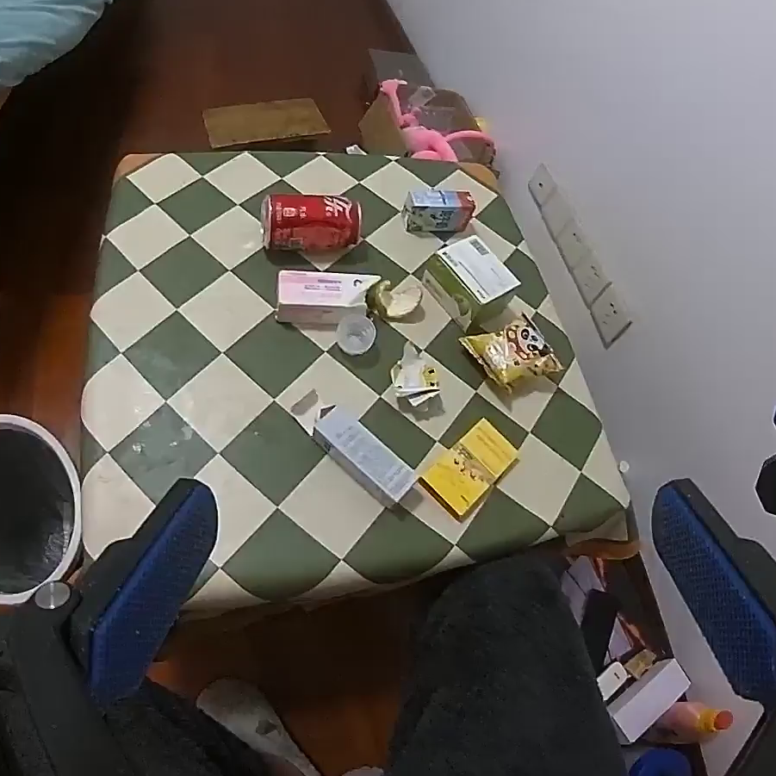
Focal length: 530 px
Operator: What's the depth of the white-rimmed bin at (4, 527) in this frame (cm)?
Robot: 56.2 cm
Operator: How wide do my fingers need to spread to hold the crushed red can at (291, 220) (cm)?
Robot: 6.3 cm
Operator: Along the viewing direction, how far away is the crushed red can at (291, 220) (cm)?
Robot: 55.9 cm
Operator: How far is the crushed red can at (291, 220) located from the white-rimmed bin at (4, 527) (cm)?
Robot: 65.1 cm
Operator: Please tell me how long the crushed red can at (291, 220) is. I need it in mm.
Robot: 113 mm
